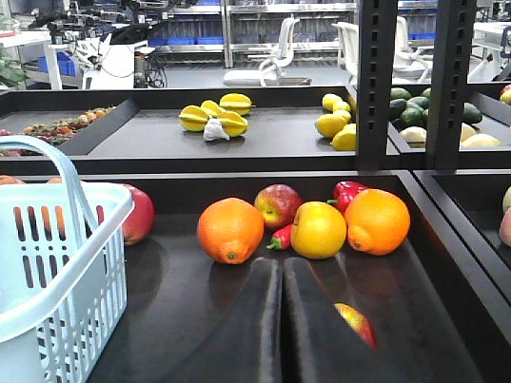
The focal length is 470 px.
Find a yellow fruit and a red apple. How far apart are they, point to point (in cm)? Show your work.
Yellow fruit: pixel (318, 234), depth ≈ 65.4 cm
Red apple: pixel (278, 201), depth ≈ 73.9 cm
Difference in the image plane ≈ 7.0 cm
Depth difference = 73.9 - 65.4 = 8.5 cm
Straight-line distance = √(difference in the image plane² + depth difference²) = √(7.0² + 8.5²) = 11.0 cm
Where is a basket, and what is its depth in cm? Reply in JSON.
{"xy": [51, 296], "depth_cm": 35.6}
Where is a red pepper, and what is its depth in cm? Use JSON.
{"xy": [280, 239], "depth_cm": 70.8}
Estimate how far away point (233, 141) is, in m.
1.254
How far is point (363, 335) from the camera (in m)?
0.423
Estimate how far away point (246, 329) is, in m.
0.082
